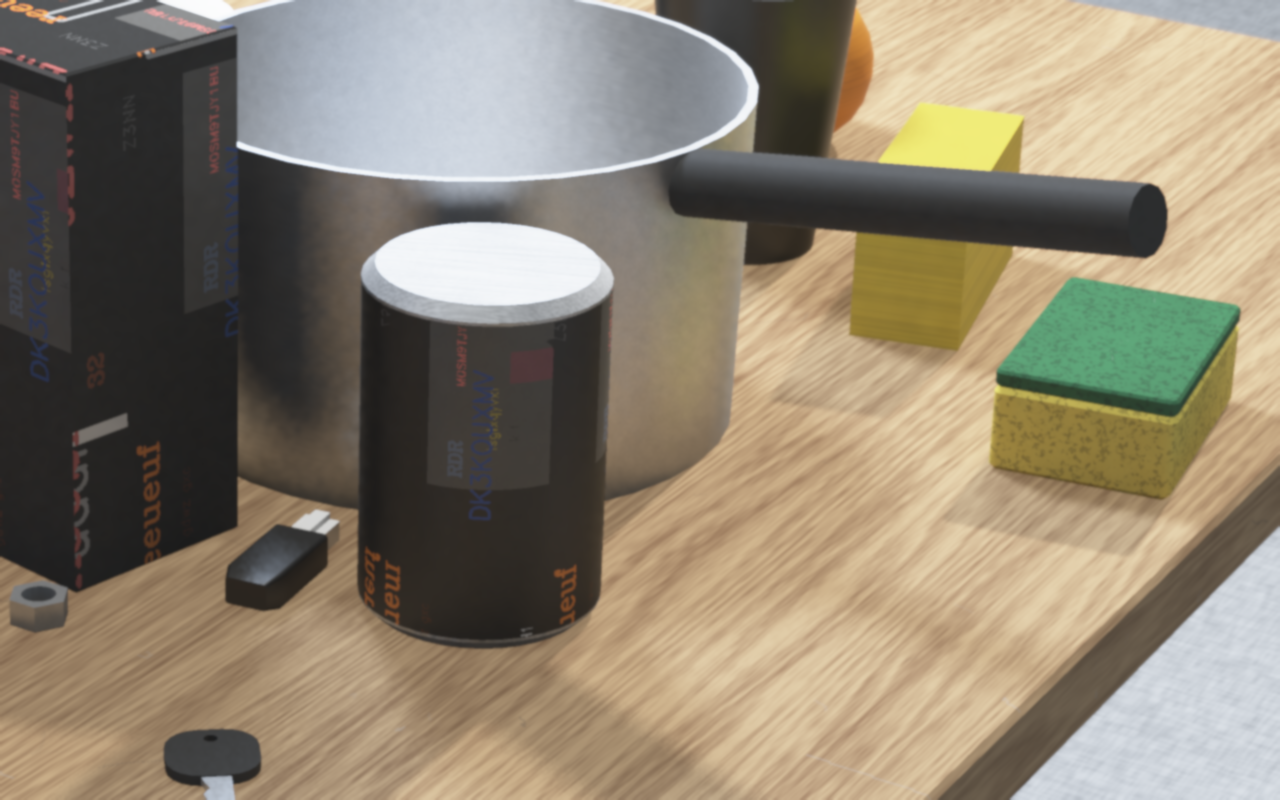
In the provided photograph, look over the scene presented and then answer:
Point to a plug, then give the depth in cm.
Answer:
(281, 563), 115.6 cm

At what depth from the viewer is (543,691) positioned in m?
1.112

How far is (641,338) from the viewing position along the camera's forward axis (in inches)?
47.95

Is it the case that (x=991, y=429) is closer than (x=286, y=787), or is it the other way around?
(x=286, y=787)

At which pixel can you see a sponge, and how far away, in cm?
[1114, 387], 124.6 cm

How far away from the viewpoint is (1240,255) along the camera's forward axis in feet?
4.801

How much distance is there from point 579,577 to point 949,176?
0.162 m

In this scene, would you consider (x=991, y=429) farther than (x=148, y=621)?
Yes

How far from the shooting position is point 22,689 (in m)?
1.100

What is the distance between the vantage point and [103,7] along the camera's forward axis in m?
1.150

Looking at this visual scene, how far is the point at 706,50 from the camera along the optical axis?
51.53 inches

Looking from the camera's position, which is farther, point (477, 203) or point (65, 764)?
point (477, 203)

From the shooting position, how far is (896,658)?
1.141 m

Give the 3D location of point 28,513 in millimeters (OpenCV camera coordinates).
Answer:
(-186, 34, 1162)

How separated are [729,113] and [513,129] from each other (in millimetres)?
104

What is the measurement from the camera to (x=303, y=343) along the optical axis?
3.949 ft

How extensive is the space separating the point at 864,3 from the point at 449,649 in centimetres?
67.6

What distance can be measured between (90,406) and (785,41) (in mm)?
356

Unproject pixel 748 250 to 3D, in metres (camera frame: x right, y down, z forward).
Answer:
(0.041, -0.056, 1.429)
